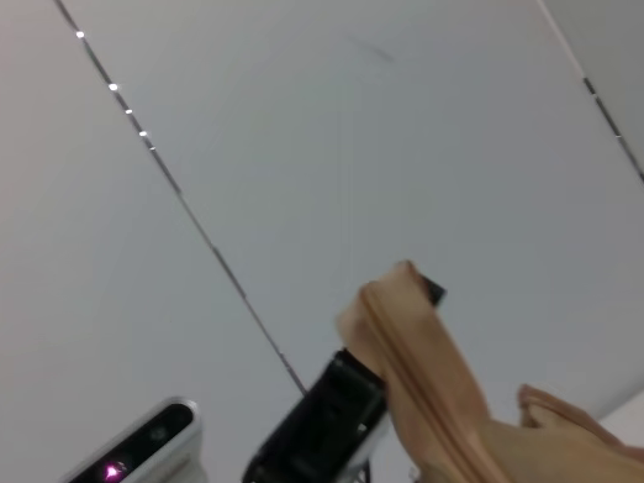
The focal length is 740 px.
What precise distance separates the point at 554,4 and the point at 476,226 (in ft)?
0.75

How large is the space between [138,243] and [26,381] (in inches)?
6.29

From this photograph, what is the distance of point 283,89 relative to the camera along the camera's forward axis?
71.2 cm

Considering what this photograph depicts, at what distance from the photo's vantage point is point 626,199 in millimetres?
744

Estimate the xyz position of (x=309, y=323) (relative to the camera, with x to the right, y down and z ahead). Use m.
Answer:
(-0.012, 0.079, 0.723)

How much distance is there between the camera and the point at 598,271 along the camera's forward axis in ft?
2.44

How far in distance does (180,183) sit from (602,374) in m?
0.46

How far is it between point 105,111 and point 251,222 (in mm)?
168

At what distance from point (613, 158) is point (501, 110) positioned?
0.405 feet

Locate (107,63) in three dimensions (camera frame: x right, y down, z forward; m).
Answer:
(-0.198, -0.164, 0.696)

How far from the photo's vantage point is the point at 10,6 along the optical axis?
68.4cm

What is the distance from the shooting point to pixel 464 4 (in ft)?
2.38

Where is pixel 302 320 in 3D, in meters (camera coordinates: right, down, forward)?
(-0.018, 0.076, 0.722)

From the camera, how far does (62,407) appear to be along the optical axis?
2.306ft

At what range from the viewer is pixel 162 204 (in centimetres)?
70.5

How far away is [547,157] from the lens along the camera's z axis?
73.7 centimetres

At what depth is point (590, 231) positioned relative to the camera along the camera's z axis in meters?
0.74

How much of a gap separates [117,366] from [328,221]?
0.24 m
